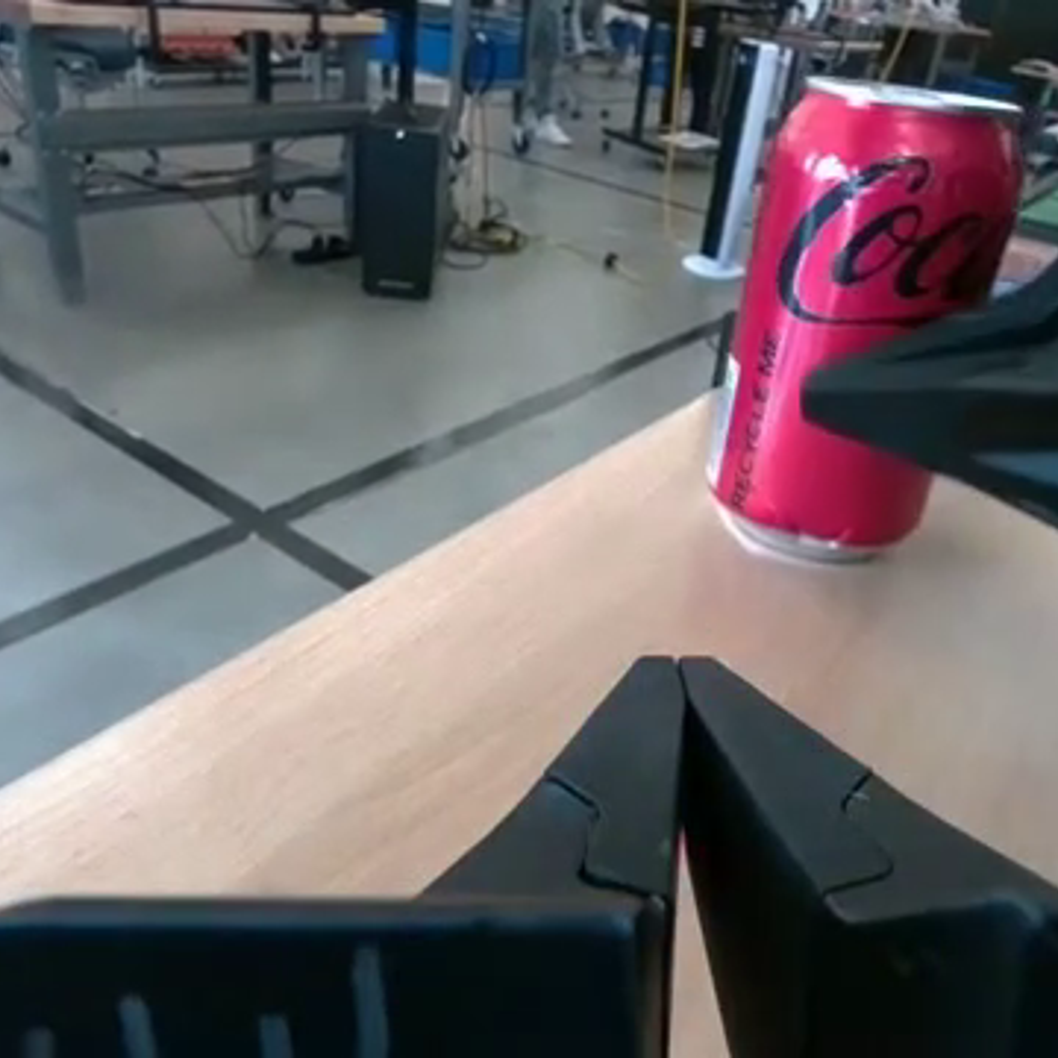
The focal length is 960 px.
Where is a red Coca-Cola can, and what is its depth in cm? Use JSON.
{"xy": [891, 171], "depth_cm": 22.0}
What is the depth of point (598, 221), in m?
4.513
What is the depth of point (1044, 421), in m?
0.210
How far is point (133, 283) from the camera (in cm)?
315.5
